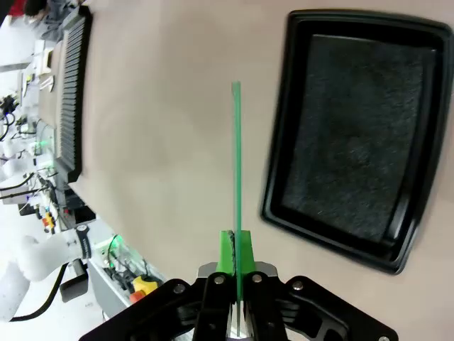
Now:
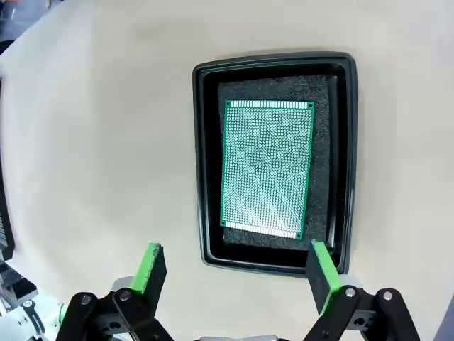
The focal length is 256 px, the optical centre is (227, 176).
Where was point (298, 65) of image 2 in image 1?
[395, 27]
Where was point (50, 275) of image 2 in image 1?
[109, 203]
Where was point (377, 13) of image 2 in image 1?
out of view
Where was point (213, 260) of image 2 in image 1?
[270, 219]
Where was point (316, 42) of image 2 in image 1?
[415, 10]
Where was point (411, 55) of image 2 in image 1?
out of view
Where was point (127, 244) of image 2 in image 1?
[189, 185]
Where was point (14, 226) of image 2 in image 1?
[85, 152]
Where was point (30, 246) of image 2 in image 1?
[96, 172]
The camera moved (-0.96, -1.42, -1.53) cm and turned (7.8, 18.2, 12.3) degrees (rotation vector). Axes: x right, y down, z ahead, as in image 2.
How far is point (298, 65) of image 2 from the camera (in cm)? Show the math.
Same point in image 1: (395, 27)
Lens distortion: too large to triangulate
Depth ≈ 19.4 cm
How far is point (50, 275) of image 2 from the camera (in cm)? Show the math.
Same point in image 1: (109, 203)
Lens distortion: too large to triangulate
Depth ≈ 42.5 cm
